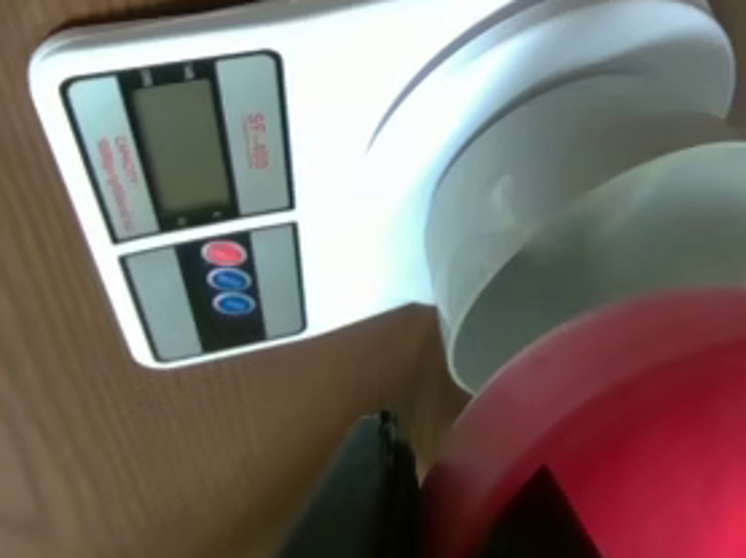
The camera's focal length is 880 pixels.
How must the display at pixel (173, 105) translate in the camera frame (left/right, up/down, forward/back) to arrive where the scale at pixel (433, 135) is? Right: 2.7 inches, down: 0.3 inches, forward: 1.2 inches.
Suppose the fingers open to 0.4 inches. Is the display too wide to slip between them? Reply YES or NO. YES.
